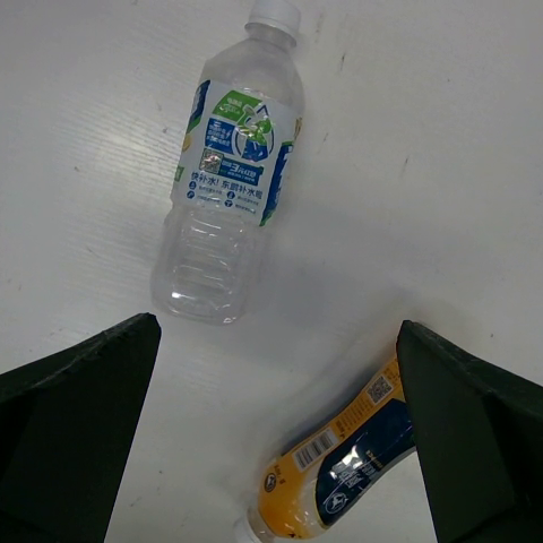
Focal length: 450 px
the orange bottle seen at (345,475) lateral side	Right
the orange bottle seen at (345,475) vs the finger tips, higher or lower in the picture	Lower
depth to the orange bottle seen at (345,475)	31.0 cm
